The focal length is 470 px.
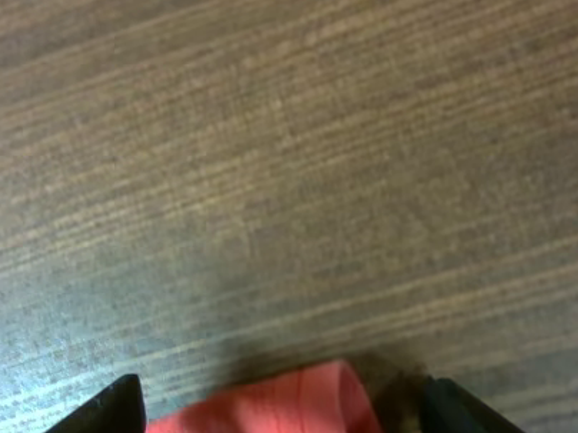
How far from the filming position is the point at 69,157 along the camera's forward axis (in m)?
0.137

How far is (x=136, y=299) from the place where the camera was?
0.397 feet

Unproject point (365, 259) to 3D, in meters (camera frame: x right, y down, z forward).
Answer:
(0.018, 0.010, 0.110)

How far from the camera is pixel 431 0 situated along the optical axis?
4.88 inches

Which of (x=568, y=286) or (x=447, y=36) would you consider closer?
(x=568, y=286)

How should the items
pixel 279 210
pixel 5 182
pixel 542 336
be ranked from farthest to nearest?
pixel 5 182 > pixel 279 210 > pixel 542 336

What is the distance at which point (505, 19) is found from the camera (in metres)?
0.118

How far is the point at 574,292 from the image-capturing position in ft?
0.324

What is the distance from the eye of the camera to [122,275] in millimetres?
124

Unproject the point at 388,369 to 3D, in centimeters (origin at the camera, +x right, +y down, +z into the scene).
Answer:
(2.2, 3.4, 10.3)

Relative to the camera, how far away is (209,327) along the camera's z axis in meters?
0.115

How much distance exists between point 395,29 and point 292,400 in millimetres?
98

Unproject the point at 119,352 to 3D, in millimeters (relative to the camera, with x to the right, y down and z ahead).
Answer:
(-43, 35, 118)

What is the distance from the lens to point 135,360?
0.383ft

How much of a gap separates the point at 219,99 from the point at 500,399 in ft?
0.335

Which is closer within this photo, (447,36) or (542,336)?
(542,336)

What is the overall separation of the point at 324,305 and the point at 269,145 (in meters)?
0.044

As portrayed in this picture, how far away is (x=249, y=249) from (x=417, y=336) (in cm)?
4.5

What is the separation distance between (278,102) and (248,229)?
36 mm

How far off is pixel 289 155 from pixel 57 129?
73 millimetres

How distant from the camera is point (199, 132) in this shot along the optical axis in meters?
0.129

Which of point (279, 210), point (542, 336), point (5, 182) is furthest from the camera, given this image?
point (5, 182)

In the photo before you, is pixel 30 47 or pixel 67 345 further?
pixel 30 47
